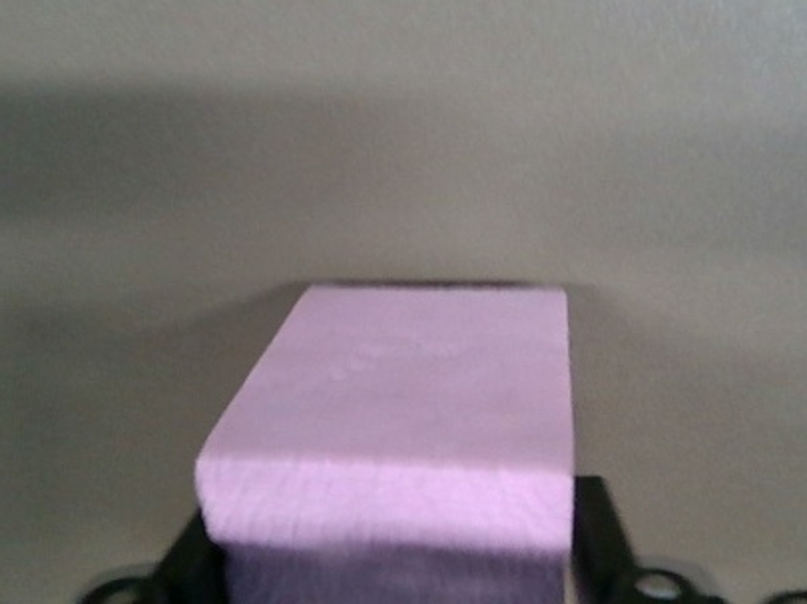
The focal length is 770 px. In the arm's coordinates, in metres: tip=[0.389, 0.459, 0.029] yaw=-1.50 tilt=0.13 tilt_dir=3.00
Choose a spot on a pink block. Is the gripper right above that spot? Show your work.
Pink block: pixel (385, 471)
Going straight down, the gripper lands at: (412, 505)
Gap right in the image ≈ 0.000 m
Gap up in the image ≈ 0.034 m
Image right, in the arm's axes = (cos(yaw), sin(yaw)) = (cos(-1.50), sin(-1.50)) = (0.071, -0.997)
Image up, in the arm's axes = (-sin(yaw), cos(yaw)) = (0.997, 0.071)
Move = gap right × image right + gap up × image up = 0.000 × (0.071, -0.997) + 0.034 × (0.997, 0.071) = (0.034, 0.002) m
Goal = tip + move = (0.389, 0.459) + (0.034, 0.002) = (0.423, 0.461) m
Distance to move = √(0.034² + 0.002²) = 0.034 m
Lined up (within 0.02 m)? 0.034 ≥ 0.02, so no
